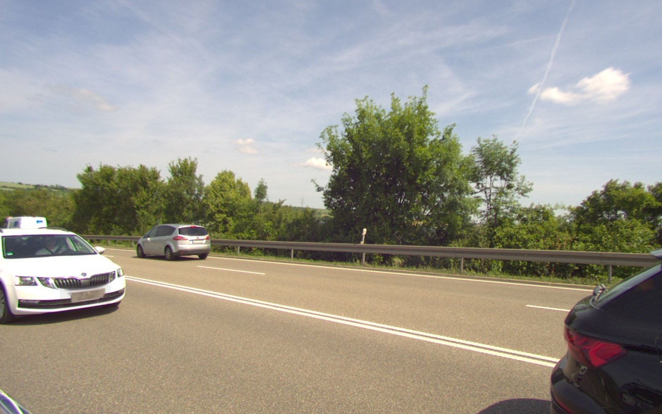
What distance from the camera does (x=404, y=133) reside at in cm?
1627

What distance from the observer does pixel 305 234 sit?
2097cm

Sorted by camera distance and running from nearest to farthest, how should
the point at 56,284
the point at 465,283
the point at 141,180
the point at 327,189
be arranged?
1. the point at 56,284
2. the point at 465,283
3. the point at 327,189
4. the point at 141,180

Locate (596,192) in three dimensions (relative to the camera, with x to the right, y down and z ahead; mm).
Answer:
(9205, -482, 13710)

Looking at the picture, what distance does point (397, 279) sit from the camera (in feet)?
39.3

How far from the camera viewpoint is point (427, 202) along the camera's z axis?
18136 mm

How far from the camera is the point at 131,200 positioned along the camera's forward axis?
3443 centimetres

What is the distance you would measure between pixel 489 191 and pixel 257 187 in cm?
1394

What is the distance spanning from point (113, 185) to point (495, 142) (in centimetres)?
3335

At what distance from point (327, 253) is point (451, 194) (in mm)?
6231

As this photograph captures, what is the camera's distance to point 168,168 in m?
29.6

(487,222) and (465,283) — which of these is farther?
(487,222)

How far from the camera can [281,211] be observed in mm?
23190

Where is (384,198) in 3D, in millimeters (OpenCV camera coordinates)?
(2308, -328, 17318)

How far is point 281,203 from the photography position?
23.6 metres

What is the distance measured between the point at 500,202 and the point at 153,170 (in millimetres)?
31117

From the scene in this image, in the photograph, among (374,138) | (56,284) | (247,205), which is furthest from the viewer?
(247,205)

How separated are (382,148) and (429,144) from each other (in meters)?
1.96

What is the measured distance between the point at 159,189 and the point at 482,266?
3037 cm

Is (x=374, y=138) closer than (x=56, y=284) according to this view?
No

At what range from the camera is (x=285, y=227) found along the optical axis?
74.1 ft

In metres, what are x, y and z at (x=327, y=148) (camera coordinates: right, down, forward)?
(-0.17, -2.63, 19.04)

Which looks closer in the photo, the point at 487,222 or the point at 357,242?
the point at 487,222
